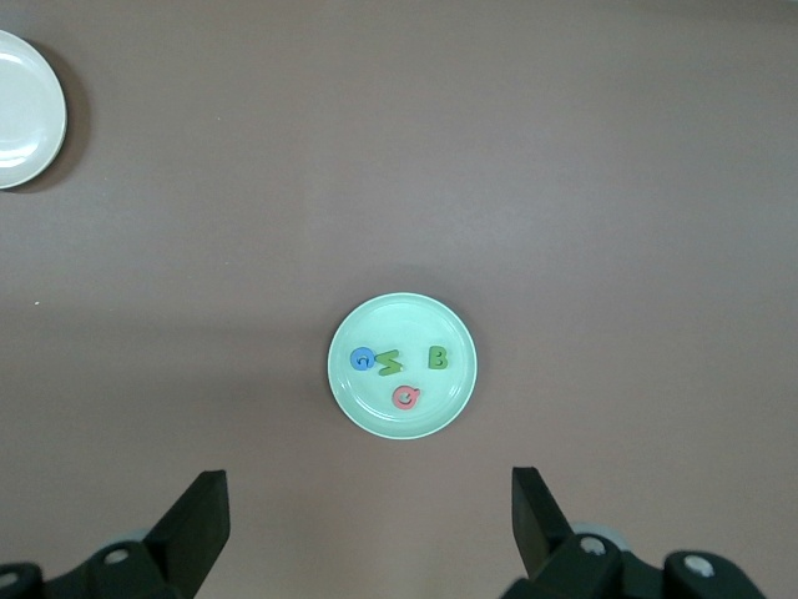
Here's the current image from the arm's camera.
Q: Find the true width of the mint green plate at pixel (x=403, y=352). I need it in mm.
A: 198 millimeters
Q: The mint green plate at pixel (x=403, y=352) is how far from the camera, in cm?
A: 66.2 centimeters
